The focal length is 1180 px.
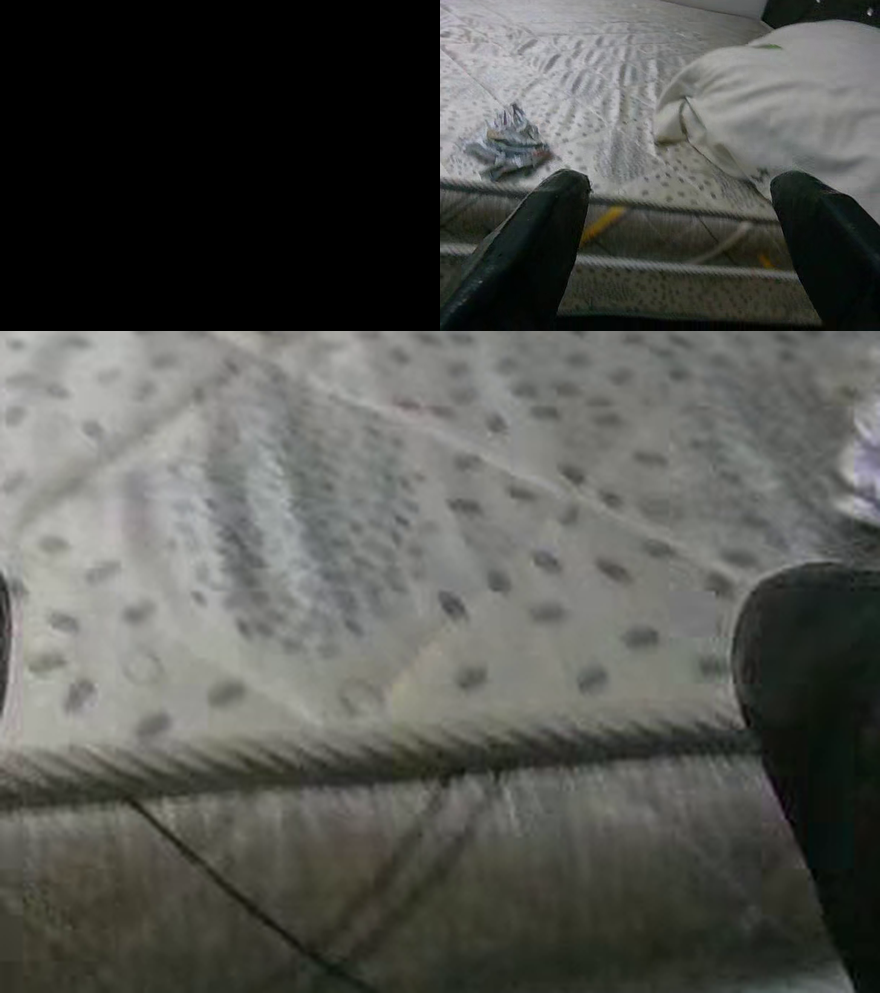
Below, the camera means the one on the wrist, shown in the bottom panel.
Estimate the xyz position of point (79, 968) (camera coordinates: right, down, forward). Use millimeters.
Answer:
(-73, 62, 239)

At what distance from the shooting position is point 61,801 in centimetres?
23.2

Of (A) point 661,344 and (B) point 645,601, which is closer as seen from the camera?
(B) point 645,601

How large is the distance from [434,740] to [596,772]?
3.5cm

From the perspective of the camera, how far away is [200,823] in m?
0.238

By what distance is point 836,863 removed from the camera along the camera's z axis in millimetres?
93

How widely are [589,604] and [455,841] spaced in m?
0.068

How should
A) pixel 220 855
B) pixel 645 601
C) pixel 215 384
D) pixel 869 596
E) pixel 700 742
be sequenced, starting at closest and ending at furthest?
pixel 869 596
pixel 220 855
pixel 700 742
pixel 645 601
pixel 215 384

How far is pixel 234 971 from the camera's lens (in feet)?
0.814

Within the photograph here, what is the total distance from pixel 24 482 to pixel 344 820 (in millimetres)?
124

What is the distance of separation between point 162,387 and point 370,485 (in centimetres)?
7.0

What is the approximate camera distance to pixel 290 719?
252mm

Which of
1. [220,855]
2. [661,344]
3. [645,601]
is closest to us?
[220,855]

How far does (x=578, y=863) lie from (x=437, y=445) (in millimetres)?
120

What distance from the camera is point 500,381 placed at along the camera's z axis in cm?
33.8

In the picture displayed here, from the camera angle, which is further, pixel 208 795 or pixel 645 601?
pixel 645 601

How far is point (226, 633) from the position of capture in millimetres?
265

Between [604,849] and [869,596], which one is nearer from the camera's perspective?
[869,596]

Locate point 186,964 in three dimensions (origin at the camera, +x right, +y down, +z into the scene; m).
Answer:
(-0.053, 0.062, 0.245)

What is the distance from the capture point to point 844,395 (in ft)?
1.160

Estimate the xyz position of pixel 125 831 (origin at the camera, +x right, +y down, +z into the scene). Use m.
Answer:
(-0.063, 0.034, 0.235)

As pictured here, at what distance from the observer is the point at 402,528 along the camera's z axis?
0.962ft
